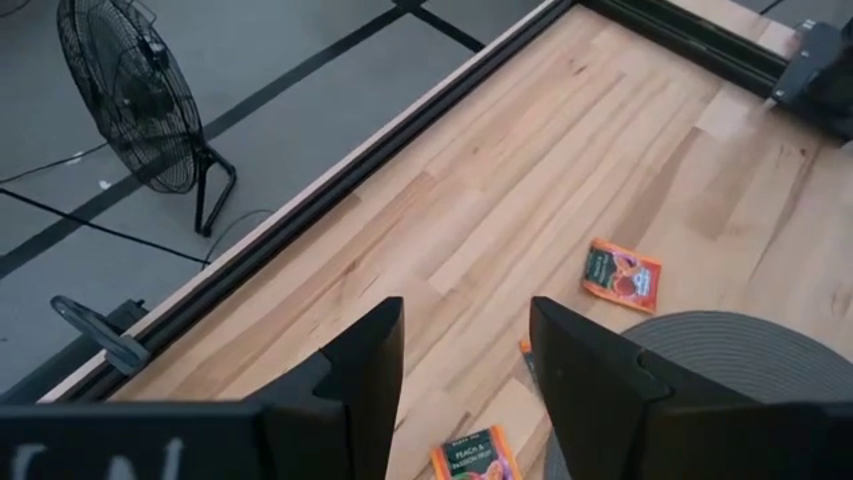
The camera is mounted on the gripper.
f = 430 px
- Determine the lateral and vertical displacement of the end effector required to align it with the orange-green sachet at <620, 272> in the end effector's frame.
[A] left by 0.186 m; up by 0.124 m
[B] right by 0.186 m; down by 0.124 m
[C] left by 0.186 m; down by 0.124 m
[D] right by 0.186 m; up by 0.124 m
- B
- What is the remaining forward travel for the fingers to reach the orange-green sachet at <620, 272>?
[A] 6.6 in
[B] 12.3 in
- B
